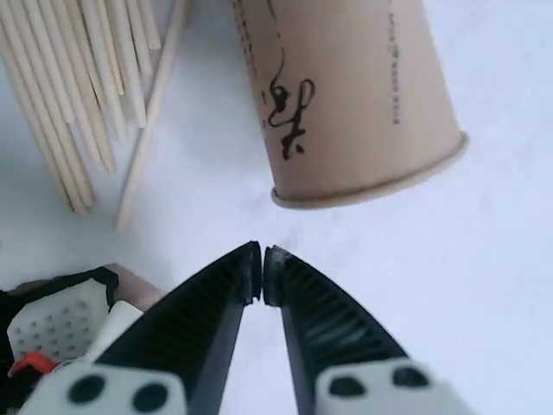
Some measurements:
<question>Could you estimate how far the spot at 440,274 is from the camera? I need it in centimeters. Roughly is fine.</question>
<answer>Around 22 cm.</answer>
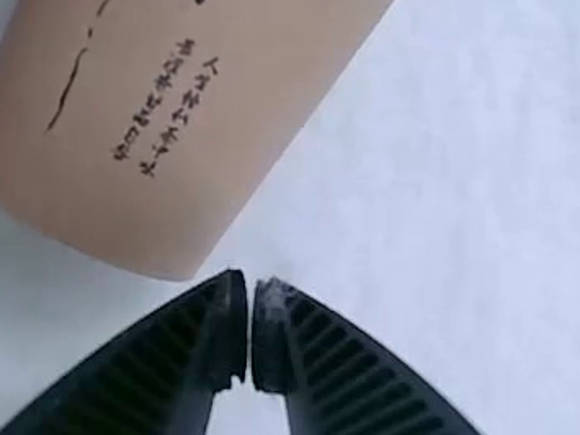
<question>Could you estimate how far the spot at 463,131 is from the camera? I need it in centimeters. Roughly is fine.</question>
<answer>Around 19 cm.</answer>
